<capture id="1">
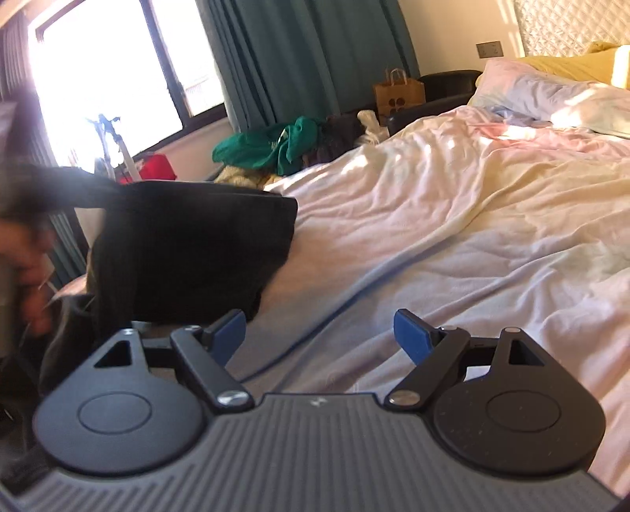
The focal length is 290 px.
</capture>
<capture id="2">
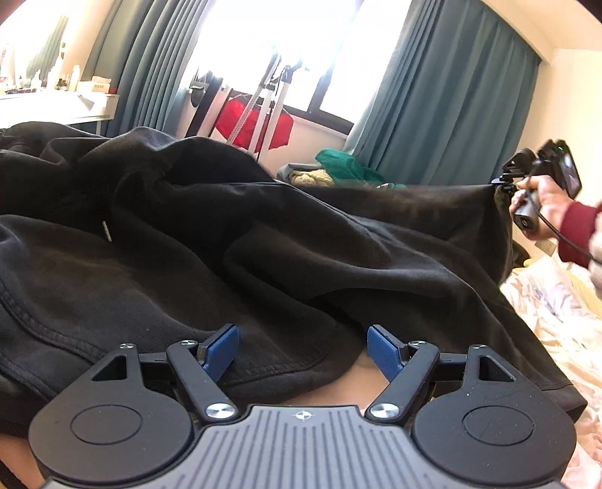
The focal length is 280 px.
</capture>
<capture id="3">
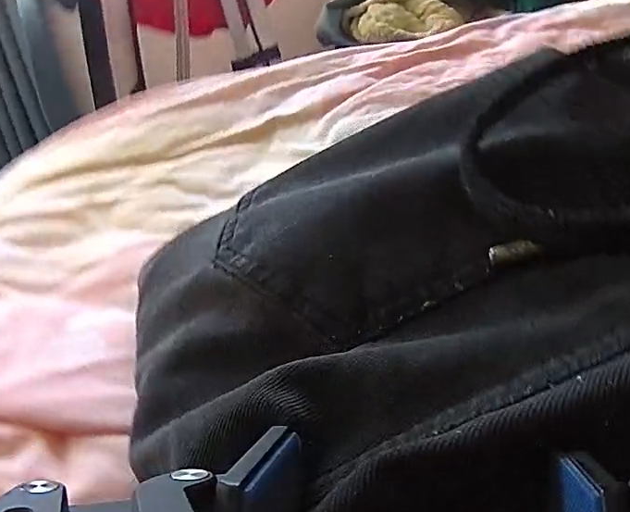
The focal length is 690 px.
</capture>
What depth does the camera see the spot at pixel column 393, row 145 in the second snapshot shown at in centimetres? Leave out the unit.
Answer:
163
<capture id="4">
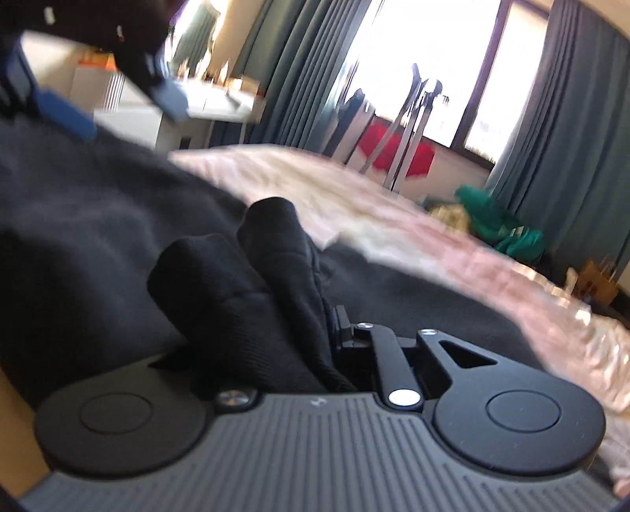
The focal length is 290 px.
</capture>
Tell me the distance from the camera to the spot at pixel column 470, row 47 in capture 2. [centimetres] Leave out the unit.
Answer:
136
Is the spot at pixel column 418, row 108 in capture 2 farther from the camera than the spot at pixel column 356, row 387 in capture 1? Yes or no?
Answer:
yes
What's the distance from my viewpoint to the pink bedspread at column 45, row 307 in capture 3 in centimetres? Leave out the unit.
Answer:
46
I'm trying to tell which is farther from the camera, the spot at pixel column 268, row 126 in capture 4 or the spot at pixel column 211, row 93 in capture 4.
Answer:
spot at pixel column 268, row 126 in capture 4
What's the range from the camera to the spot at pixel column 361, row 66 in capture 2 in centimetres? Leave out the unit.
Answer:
159
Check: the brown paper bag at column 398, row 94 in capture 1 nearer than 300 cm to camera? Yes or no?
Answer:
yes
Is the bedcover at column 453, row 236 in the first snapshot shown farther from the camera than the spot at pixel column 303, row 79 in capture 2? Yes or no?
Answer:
no
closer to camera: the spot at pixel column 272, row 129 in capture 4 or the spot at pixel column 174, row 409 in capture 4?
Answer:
spot at pixel column 174, row 409 in capture 4
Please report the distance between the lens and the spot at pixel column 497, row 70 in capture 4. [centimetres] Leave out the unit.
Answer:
144
